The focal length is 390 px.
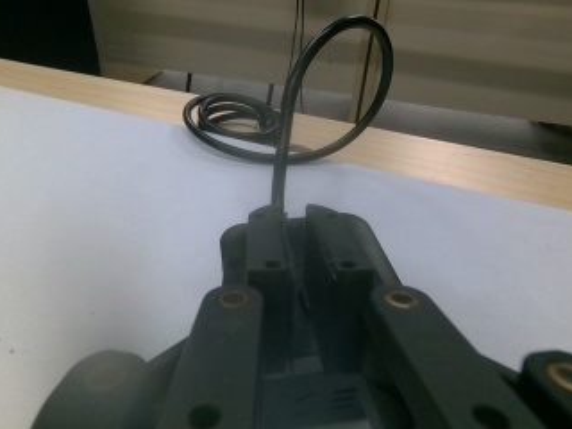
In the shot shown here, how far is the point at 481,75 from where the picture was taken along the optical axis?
4.067ft

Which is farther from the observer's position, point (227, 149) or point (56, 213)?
point (227, 149)

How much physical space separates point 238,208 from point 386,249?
9.4 centimetres

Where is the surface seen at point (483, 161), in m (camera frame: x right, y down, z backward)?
(0.166, -0.044, -0.338)

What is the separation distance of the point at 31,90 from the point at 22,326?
1.157 feet

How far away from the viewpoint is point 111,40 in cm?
148.8

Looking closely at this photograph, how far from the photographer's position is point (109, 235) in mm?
224

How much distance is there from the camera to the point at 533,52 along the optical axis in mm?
1168

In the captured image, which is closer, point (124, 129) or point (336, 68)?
point (124, 129)

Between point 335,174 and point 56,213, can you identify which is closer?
point 56,213

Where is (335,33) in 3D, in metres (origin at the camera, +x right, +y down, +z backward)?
(0.027, -0.100, -0.216)

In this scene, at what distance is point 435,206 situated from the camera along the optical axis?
25.9 centimetres

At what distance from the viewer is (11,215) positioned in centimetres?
23.2

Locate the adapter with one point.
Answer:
[299,242]

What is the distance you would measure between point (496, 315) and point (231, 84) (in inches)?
59.91

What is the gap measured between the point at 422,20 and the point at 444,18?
0.192 ft

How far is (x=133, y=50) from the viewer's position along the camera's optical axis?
1492mm

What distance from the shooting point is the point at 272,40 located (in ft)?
4.351
